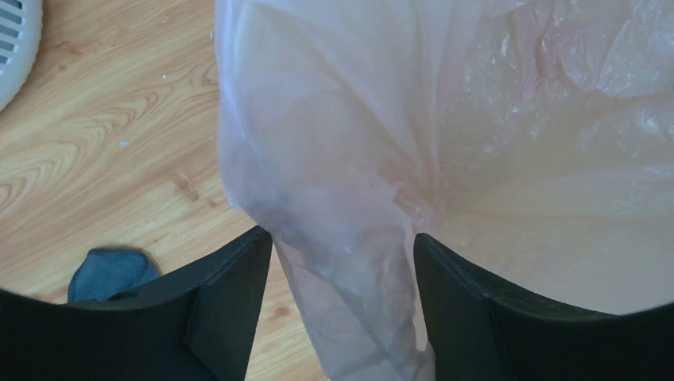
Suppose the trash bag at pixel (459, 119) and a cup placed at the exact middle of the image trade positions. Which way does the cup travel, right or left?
right
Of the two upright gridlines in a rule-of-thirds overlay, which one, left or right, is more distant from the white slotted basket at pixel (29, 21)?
right
